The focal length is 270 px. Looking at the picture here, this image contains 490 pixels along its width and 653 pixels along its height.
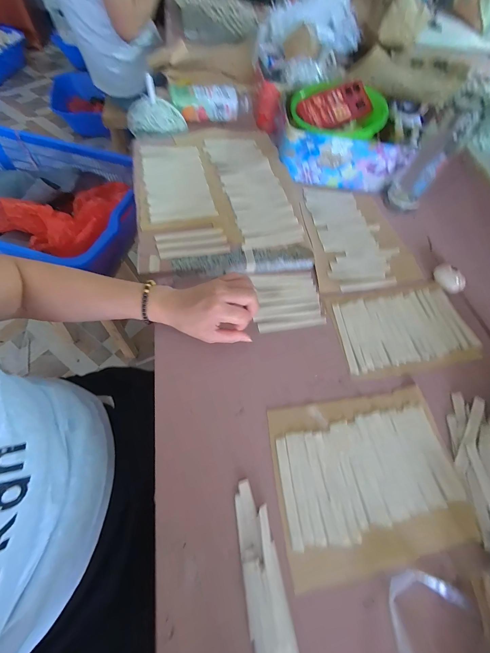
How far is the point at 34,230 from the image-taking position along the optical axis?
64.6 centimetres

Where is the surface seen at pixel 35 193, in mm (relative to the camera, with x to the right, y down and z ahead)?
(-519, -330, 657)

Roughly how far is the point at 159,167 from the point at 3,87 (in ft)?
7.53

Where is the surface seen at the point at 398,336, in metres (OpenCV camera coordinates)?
(0.256, 0.016, 0.443)

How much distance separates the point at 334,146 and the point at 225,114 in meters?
0.31

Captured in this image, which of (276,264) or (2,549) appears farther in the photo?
(276,264)

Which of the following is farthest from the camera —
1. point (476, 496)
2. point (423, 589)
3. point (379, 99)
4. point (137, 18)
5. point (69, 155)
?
point (137, 18)

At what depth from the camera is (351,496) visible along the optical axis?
322 mm

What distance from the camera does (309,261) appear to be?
47.2 cm

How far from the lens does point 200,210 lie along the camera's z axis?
487mm

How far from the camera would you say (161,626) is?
0.843 ft

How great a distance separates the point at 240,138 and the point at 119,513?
733mm

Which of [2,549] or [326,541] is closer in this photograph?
[2,549]

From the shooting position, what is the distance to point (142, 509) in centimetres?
36.1

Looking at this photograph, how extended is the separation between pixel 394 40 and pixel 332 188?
19.93 inches

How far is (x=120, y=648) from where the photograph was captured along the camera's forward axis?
1.030ft

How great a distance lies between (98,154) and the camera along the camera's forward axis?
739 mm

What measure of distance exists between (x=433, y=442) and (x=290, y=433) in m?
0.20

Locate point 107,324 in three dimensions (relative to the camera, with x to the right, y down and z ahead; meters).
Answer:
(-0.459, -0.006, 0.885)

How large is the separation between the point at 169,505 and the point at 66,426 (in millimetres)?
162

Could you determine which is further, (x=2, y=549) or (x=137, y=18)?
(x=137, y=18)

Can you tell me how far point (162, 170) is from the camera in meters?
0.53

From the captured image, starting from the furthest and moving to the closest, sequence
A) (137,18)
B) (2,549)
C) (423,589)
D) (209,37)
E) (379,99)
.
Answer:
(209,37) → (137,18) → (379,99) → (423,589) → (2,549)
